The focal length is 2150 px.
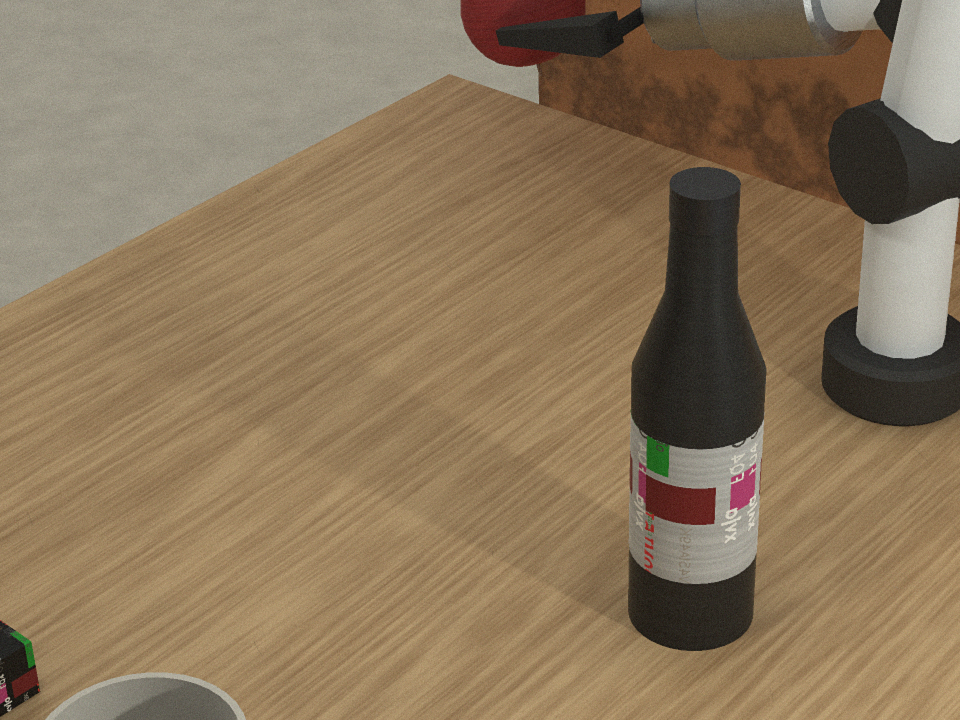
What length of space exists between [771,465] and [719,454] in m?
0.191

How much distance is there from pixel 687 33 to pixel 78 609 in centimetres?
51.8

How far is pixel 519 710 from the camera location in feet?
3.201

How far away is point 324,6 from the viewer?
371.2cm

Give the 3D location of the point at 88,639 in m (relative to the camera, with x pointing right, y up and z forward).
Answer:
(-0.187, -0.133, 1.026)

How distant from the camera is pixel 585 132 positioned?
1.468 metres

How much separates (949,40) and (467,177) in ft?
1.458

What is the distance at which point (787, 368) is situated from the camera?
1.211 m

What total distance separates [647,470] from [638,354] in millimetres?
53

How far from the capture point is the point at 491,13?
4.488ft

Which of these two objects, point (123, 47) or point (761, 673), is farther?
point (123, 47)

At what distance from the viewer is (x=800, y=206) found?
4.500ft

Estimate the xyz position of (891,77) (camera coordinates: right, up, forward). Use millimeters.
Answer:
(206, 141, 1076)

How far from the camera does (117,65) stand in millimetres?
3527

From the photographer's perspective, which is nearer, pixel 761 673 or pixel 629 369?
pixel 761 673

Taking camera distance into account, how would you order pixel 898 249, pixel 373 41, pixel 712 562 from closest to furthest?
pixel 712 562, pixel 898 249, pixel 373 41

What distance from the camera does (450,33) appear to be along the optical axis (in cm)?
360.1

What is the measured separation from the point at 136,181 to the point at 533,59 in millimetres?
1873

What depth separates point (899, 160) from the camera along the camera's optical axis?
42.26 inches

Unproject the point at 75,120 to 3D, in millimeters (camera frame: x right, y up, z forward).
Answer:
(-631, 374, 3357)

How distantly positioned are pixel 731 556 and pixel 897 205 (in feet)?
0.718

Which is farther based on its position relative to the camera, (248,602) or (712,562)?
(248,602)

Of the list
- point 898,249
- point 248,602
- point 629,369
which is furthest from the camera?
point 629,369
